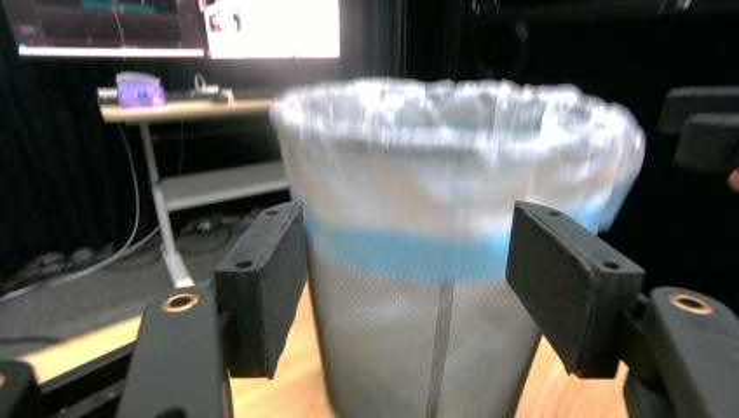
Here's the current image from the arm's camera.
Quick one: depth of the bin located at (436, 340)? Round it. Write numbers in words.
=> Twenty-five centimetres
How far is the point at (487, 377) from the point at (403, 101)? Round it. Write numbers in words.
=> Twenty-four centimetres
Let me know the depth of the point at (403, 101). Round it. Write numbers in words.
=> Thirty-five centimetres
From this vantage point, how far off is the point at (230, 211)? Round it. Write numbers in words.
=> Two hundred fourteen centimetres
